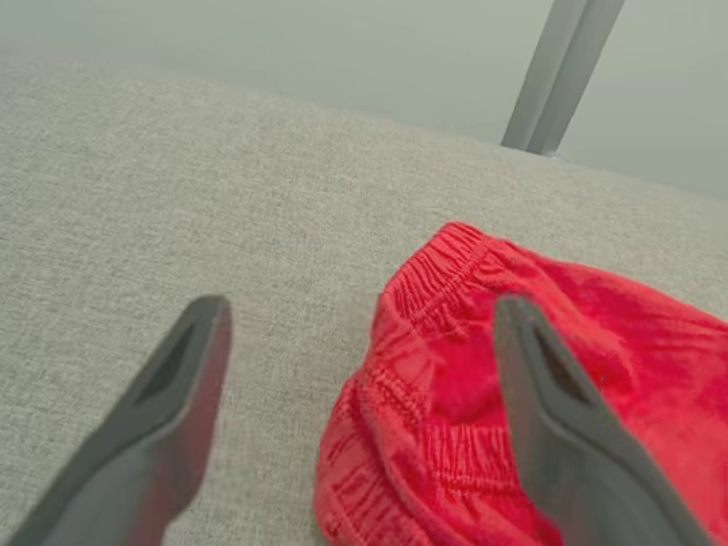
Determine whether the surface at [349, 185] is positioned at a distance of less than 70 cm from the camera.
yes

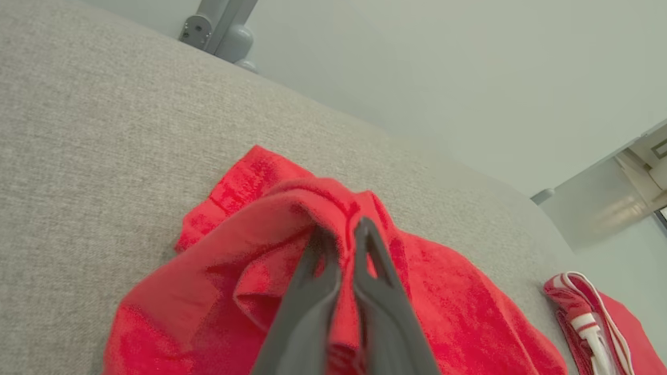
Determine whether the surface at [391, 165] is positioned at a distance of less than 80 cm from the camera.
yes

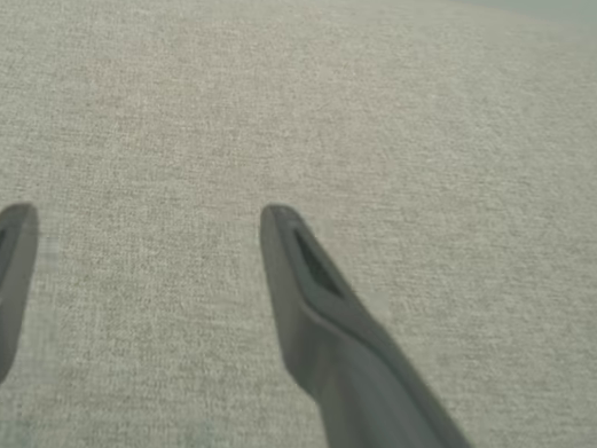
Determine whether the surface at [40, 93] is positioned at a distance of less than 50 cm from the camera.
yes

